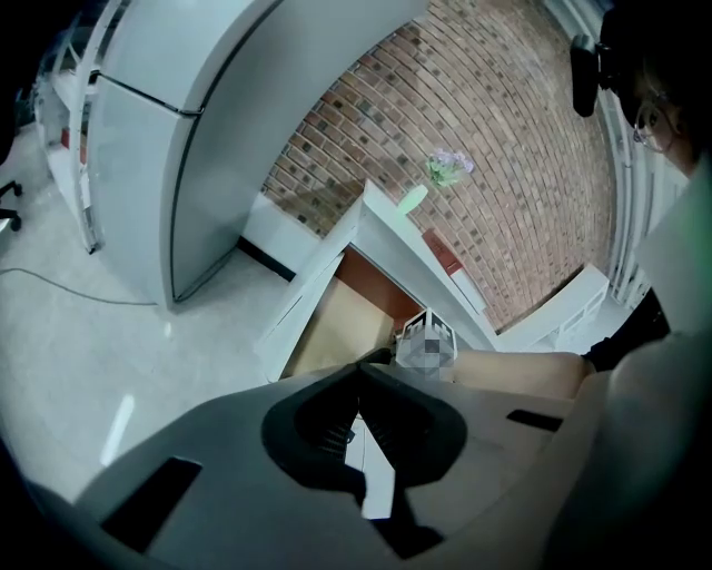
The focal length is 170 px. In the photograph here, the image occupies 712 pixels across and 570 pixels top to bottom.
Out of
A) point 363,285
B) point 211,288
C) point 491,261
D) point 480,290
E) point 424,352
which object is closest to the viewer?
point 424,352

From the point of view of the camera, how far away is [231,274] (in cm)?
79.7

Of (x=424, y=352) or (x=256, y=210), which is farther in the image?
(x=256, y=210)

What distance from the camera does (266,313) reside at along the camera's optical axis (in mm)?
825

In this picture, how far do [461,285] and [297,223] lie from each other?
83.9 cm

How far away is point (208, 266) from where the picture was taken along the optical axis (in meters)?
0.688

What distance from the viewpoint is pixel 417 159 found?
25.98 inches

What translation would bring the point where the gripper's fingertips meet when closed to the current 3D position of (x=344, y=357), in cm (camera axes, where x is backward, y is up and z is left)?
(-29.8, -13.8, 4.1)

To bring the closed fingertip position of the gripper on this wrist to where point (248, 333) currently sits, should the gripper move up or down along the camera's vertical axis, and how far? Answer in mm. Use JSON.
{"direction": "down", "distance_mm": 188}

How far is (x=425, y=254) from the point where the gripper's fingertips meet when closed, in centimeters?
26.5

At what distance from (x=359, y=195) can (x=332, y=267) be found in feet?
1.977

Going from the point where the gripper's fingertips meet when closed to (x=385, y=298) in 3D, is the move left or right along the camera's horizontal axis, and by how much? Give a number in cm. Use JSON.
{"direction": "right", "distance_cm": 7.2}

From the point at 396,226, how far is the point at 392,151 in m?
0.635

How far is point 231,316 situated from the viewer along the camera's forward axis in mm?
692

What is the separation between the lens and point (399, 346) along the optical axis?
239mm

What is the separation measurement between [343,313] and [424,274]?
0.758 ft

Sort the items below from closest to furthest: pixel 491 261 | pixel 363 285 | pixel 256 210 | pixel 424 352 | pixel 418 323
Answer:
pixel 424 352 < pixel 418 323 < pixel 363 285 < pixel 256 210 < pixel 491 261

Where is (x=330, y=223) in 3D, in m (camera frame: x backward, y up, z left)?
(-0.873, 0.327, 0.143)

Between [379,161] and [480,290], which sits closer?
[379,161]

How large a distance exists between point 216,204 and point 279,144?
36.5 centimetres

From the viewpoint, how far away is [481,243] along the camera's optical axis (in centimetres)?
89.3

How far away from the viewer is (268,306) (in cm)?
85.5

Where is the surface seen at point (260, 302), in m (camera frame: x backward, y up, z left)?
(-0.837, -0.103, 0.525)

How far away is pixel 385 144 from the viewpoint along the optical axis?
2.057ft

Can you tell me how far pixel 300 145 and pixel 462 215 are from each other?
90.5 centimetres

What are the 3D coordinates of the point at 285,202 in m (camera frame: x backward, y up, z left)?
(-0.802, 0.434, 0.383)

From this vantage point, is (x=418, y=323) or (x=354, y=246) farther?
(x=354, y=246)
